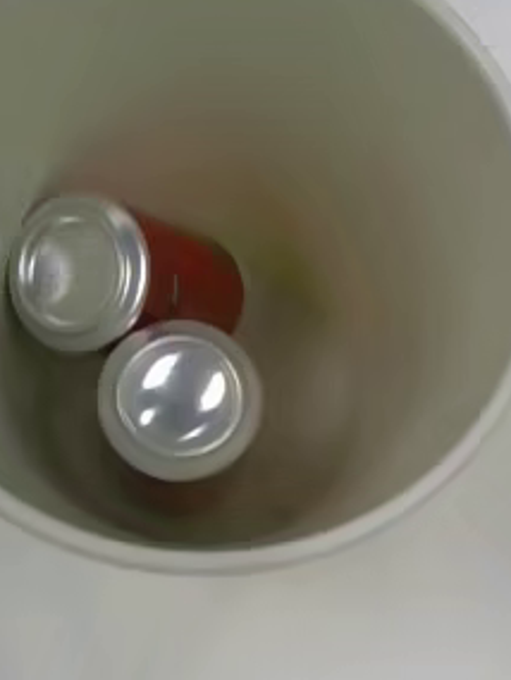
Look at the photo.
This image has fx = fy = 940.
> Looking at this photo, what's the depth of the red can located at (101, 273) (mm)? Answer in JSON.
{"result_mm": 382}
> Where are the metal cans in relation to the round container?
Inside it
> checking depth order, the silver-topped can located at (182, 394) or the spot at pixel (481, 406) nearer the camera? Answer in JSON.
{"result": "spot at pixel (481, 406)"}
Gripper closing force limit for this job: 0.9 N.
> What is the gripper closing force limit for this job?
The gripper closing force limit is 0.9 N.
> how far between the spot at pixel (5, 258) and the point located at (478, 158)
Measure in mm. Answer in JSON.
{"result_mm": 186}
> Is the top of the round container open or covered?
Open
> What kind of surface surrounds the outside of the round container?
It is a plain, pale whitish surface.
